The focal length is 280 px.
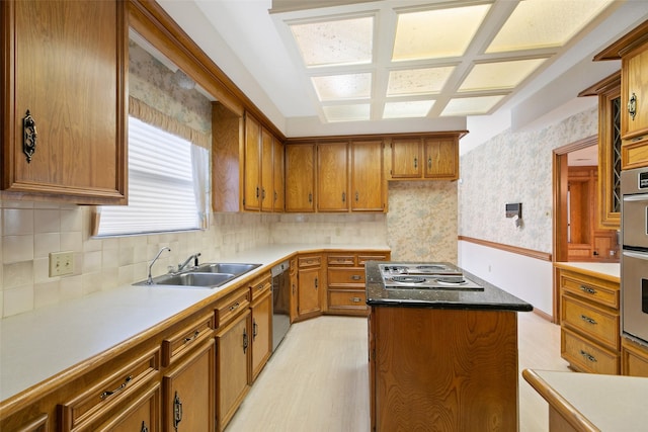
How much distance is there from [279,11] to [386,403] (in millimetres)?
2135

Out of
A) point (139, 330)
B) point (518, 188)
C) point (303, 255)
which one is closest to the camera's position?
point (139, 330)

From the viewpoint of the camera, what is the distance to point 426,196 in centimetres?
425

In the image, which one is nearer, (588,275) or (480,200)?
(588,275)

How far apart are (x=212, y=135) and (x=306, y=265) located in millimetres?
1875

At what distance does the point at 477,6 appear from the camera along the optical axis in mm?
1416

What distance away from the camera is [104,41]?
3.98 feet

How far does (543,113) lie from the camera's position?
3000mm

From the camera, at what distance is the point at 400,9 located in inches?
56.6

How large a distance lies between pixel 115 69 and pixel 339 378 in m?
2.53

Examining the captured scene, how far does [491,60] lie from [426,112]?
37.9 inches

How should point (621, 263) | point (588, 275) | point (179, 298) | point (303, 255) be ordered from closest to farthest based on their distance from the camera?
1. point (179, 298)
2. point (621, 263)
3. point (588, 275)
4. point (303, 255)

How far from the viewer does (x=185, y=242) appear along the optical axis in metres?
2.35

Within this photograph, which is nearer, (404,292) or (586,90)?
(404,292)

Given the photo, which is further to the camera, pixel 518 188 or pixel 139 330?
pixel 518 188

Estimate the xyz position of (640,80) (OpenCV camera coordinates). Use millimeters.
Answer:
(1965, -843, 1742)

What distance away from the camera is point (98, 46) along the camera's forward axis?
1.18m

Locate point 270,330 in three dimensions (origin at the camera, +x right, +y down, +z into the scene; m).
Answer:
(-0.49, 1.05, 2.57)

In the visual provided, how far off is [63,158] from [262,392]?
1989mm

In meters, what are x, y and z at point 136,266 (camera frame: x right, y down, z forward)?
(-1.23, 0.33, 1.84)

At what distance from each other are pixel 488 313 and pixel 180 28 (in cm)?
238

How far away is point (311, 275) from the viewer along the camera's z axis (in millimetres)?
3652

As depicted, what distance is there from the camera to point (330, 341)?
304 cm
